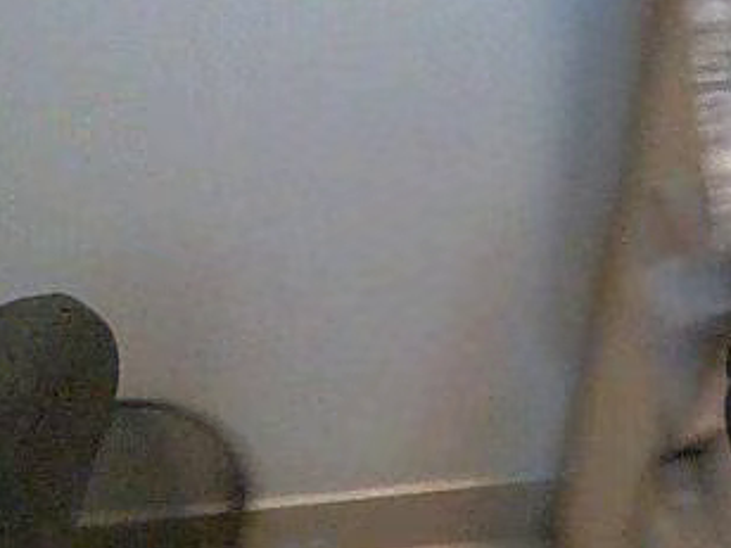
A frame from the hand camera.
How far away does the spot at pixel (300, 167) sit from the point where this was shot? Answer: Approx. 32.1 in.
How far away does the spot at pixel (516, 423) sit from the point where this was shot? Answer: Approx. 39.5 in.
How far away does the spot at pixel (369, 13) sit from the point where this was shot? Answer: Approx. 29.9 in.
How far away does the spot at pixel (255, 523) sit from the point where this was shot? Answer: Approx. 39.4 in.
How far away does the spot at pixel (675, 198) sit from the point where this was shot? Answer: Approx. 27.9 in.
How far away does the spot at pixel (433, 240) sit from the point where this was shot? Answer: Approx. 34.3 in.
